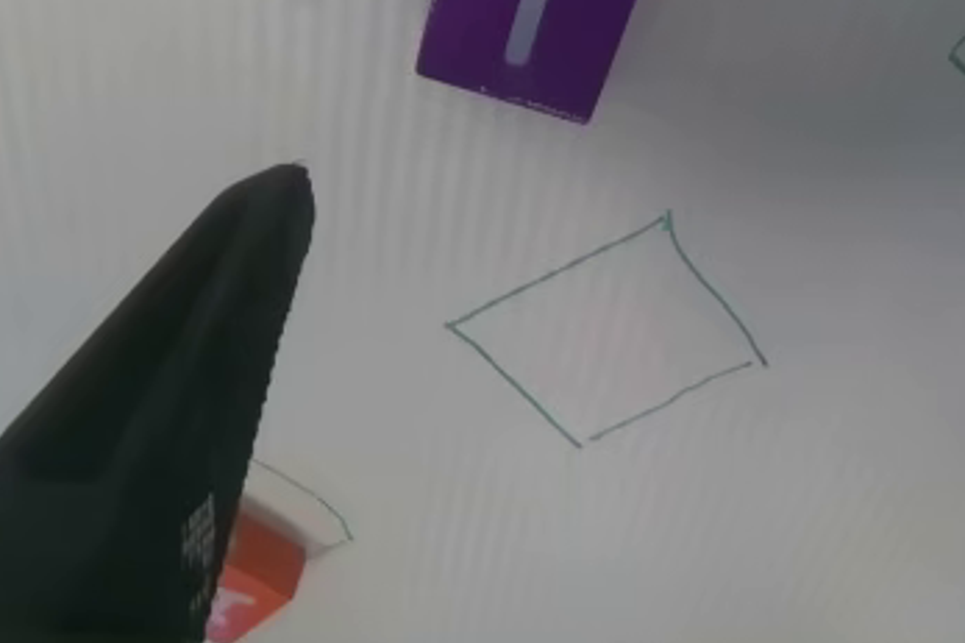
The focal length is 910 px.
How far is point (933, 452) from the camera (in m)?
0.211
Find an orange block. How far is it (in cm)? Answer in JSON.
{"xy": [262, 563], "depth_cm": 22.1}
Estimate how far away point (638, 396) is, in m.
0.203
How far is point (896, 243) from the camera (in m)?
0.180
